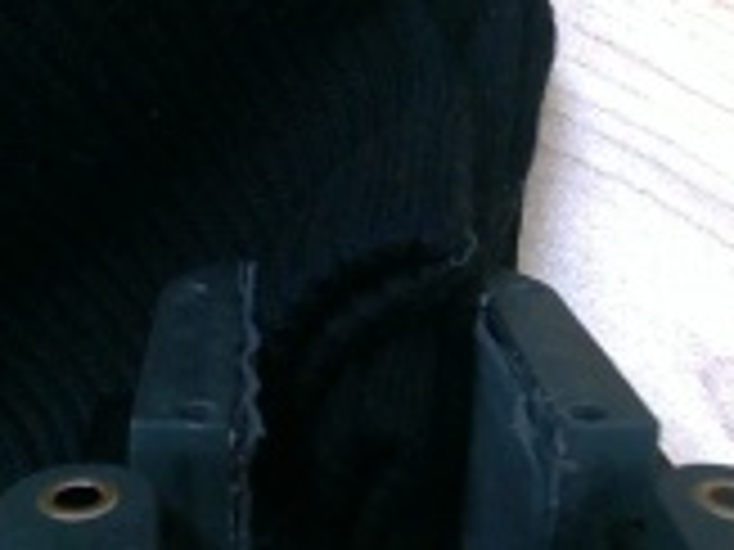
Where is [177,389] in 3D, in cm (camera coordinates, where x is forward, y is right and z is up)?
(7.4, -1.5, -0.9)

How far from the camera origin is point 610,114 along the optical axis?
127 mm

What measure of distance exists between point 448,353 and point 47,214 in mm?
38

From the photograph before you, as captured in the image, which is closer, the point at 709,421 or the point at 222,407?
the point at 222,407

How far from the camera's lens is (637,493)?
0.238 ft

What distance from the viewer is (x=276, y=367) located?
86mm

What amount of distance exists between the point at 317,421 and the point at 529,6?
5.7 cm

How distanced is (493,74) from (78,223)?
0.044 m

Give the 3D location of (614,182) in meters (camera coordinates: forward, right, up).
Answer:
(0.125, 0.030, 0.011)

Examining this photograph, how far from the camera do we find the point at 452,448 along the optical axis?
0.090 metres

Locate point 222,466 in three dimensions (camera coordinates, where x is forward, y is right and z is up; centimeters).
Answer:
(7.0, -1.1, -1.4)

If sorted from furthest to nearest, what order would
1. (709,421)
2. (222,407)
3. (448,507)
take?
(709,421)
(448,507)
(222,407)

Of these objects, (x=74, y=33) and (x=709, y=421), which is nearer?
(x=74, y=33)

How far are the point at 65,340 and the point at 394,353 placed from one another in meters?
0.032

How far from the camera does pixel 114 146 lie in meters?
0.085

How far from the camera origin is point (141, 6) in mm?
78

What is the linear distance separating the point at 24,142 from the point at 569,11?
79 mm

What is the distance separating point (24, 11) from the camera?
71 millimetres

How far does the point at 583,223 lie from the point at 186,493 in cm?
7.1

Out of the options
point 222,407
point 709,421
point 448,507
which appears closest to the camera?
point 222,407

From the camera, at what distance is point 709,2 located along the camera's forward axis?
0.418ft

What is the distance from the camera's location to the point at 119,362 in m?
0.094

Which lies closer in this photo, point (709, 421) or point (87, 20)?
point (87, 20)
